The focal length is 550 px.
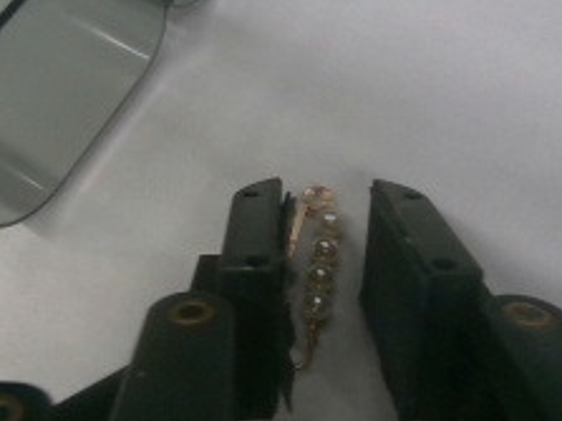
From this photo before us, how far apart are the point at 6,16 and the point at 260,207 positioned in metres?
0.047

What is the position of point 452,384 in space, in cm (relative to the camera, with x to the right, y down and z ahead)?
(2.3, 2.4, 7.6)

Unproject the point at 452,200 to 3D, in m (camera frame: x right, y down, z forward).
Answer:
(0.037, -0.002, 0.118)

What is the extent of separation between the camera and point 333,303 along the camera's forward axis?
4.36 inches

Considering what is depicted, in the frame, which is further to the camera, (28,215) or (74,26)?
(28,215)

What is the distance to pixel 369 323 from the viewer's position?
10.8 centimetres

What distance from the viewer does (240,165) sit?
0.120 metres

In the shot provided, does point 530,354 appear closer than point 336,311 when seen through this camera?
Yes

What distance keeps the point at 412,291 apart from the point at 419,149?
0.054 meters

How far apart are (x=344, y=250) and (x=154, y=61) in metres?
0.063

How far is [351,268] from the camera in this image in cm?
11.3

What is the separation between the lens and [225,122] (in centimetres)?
12.3

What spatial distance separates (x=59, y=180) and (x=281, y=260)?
0.066m

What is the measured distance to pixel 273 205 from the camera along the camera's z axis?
0.089m

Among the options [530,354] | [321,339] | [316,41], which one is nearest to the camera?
[530,354]

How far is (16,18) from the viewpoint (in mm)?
80

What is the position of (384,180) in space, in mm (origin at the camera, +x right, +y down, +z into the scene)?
(22, -7, 119)

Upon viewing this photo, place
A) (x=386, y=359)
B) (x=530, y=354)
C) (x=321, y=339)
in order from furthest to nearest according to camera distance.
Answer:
(x=321, y=339) > (x=386, y=359) > (x=530, y=354)

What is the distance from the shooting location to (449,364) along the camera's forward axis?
2.94 inches

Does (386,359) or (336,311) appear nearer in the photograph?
(386,359)

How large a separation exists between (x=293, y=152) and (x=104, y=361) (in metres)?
0.058

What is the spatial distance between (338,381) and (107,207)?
0.197ft

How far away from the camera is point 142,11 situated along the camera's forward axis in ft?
0.382
